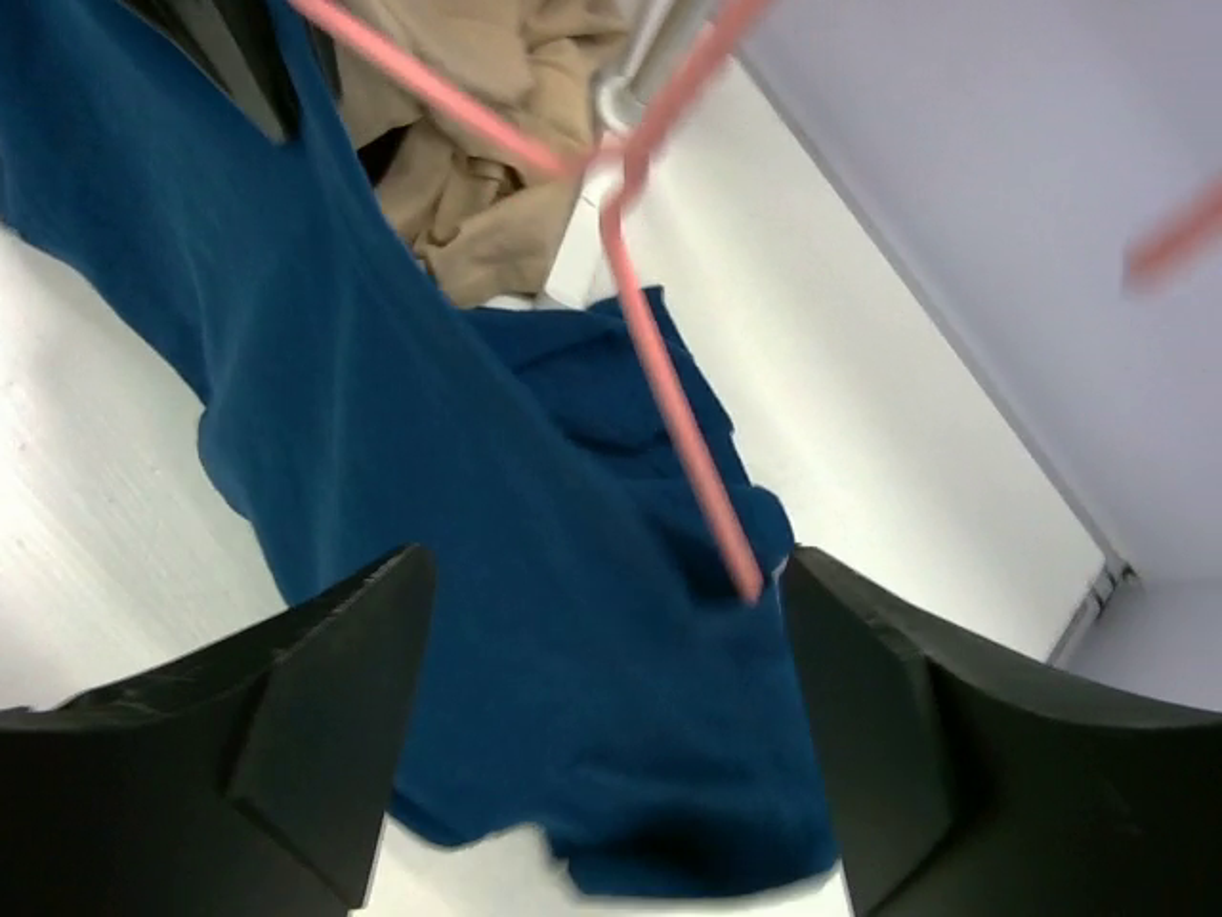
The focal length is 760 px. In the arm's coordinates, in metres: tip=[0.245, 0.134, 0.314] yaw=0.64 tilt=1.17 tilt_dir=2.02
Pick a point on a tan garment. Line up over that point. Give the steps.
Tan garment: pixel (485, 220)
Spot straight below the gripper: (394, 631)
Error right in the image ≈ 0.030 m
Error up in the image ≈ 0.243 m
Image right, in the arm's axes = (cos(yaw), sin(yaw)) = (cos(0.64), sin(0.64)) = (0.802, 0.597)
Image up, in the arm's axes = (-sin(yaw), cos(yaw)) = (-0.597, 0.802)
Move = error right · image right + error up · image up = 0.030 · (0.802, 0.597) + 0.243 · (-0.597, 0.802) = (-0.121, 0.213) m
Goal = tip + move = (0.245, 0.134) + (-0.121, 0.213) = (0.124, 0.347) m
Length of the move = √((-0.121)² + 0.213²) = 0.245 m
Lined up to begin with (within 0.02 m)? 0.245 ≥ 0.02, so no
